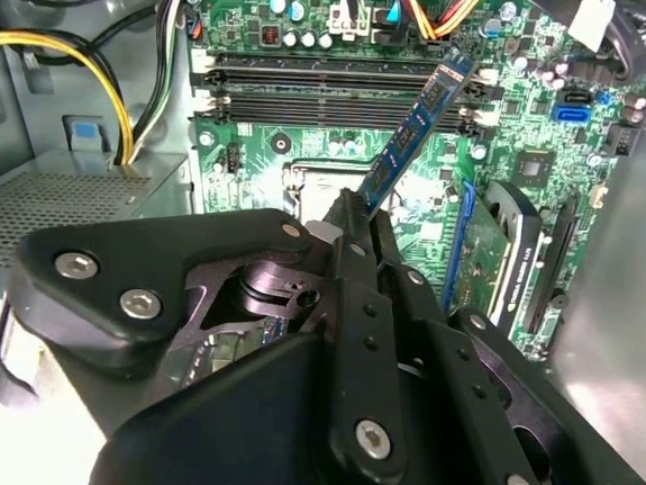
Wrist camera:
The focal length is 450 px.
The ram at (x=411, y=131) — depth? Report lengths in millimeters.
162 mm
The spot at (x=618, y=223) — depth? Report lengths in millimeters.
255 mm
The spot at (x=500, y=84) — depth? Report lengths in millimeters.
237 mm
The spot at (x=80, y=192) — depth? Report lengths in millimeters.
221 mm
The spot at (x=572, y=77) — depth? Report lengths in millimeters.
230 mm
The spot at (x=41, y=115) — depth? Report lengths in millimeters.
268 mm
